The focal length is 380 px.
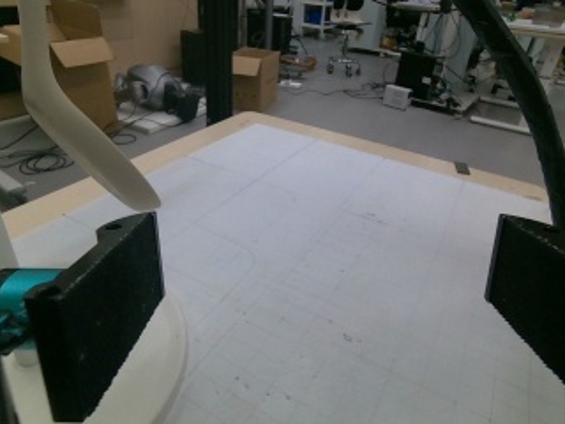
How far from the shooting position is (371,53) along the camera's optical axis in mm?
4294

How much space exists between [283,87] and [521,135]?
6.098 ft

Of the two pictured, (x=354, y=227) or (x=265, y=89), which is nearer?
(x=354, y=227)

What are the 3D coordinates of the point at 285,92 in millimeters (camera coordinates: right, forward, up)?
(23, 3135, 974)

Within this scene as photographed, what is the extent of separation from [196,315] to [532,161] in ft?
8.463

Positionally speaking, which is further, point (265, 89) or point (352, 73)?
point (352, 73)

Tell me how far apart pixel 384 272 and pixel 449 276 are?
6.8 centimetres

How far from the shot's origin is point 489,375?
0.966 ft

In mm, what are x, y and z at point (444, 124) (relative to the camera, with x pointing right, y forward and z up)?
(1179, 2776, 637)

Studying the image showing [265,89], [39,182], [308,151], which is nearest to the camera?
[308,151]

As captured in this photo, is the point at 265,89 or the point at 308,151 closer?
the point at 308,151

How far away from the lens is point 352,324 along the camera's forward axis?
32.9 centimetres

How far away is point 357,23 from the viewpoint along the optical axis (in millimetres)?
3564

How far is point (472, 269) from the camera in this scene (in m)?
0.405

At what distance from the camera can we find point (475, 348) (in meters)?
0.315

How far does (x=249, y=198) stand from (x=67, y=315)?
434mm

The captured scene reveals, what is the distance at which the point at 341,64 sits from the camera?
3835 mm

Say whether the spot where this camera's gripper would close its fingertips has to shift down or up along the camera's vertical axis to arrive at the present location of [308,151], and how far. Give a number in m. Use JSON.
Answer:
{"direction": "up", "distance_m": 0.109}

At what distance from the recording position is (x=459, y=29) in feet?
9.545

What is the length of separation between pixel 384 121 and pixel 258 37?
158.7 cm

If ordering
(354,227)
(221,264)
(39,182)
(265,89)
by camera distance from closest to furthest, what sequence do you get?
(221,264) < (354,227) < (39,182) < (265,89)

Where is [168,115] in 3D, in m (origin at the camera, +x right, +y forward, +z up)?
(-0.719, 2.427, 0.608)

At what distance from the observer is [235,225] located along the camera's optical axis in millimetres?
443

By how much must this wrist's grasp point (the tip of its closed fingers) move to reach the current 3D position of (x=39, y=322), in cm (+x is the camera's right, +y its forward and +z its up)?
(-4.8, -5.5, -0.9)

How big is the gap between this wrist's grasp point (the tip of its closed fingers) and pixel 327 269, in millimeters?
282

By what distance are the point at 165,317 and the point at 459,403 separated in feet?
0.761

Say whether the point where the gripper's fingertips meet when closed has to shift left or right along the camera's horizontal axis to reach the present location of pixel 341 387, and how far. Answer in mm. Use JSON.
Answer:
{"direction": "right", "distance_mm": 32}
